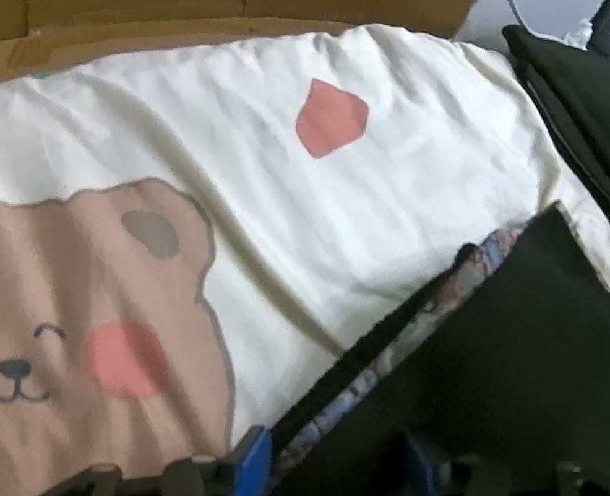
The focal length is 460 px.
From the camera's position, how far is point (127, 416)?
0.168 m

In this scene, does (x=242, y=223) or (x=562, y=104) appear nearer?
(x=242, y=223)

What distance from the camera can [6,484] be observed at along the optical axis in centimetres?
13.6

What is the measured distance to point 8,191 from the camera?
21.6 centimetres

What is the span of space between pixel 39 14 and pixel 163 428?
1.287ft

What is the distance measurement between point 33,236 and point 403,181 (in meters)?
0.218

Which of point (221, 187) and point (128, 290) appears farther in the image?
point (221, 187)

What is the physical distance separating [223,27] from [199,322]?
306 millimetres

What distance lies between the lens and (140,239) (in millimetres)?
218

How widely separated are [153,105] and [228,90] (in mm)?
58

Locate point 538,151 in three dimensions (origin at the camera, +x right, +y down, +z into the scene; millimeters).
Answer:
(191, -87, 341)

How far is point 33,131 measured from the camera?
244 millimetres

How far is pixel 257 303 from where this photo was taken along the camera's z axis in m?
0.214

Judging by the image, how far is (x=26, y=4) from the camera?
32.2cm

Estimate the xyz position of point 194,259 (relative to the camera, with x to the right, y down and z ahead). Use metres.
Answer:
(-0.054, 0.004, 0.219)

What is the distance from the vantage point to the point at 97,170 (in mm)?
237
